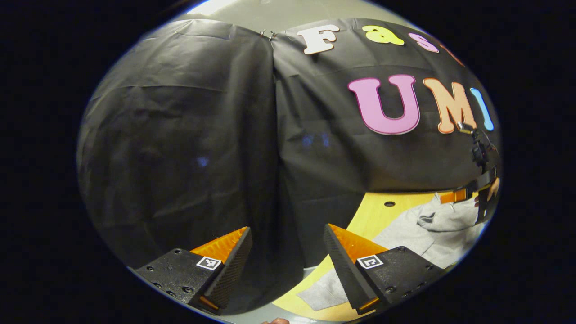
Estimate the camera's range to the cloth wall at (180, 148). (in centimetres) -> 29.6
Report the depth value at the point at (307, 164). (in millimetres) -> 731
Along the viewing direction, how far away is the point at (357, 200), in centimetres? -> 68.8
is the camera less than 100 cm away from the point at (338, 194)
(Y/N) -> Y.
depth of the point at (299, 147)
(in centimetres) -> 73.7
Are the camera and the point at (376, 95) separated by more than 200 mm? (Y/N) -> Y.
